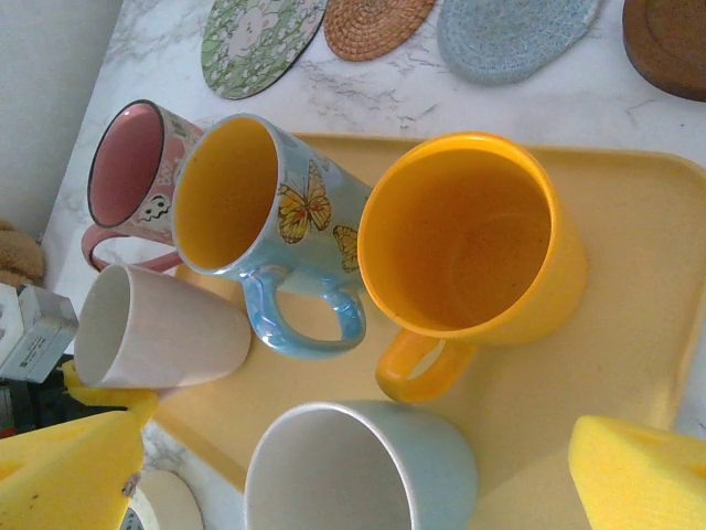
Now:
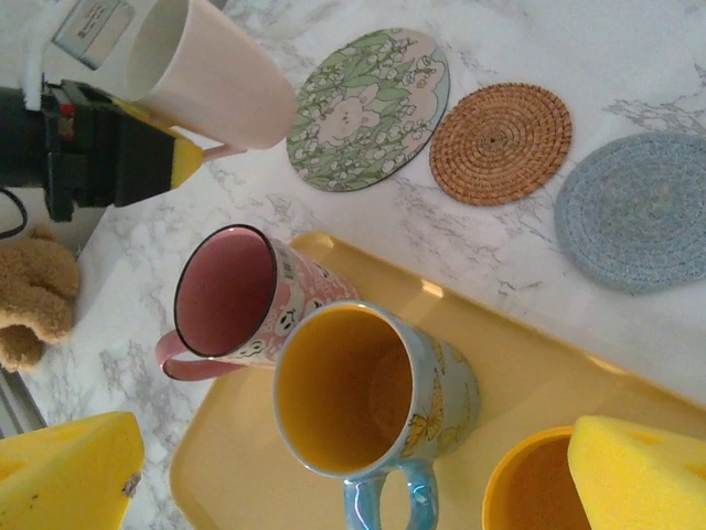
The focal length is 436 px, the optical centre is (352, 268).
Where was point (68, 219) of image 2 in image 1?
moved
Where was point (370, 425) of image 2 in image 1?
hidden
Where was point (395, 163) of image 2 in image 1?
[296, 50]
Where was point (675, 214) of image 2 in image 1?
out of view
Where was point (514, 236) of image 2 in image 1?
[407, 74]
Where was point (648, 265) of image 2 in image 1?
[523, 50]
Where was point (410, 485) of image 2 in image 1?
[337, 309]
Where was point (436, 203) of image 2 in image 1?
[336, 72]
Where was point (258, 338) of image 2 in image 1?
[158, 192]
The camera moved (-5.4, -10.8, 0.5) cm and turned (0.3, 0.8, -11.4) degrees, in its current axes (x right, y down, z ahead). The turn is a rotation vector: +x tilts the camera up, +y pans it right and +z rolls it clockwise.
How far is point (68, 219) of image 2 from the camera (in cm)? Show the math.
In image 1: it moved, so can't triangulate
Depth ≈ 24.8 cm
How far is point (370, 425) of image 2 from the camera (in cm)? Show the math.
In image 1: hidden, so can't triangulate
Depth ≈ 30.1 cm
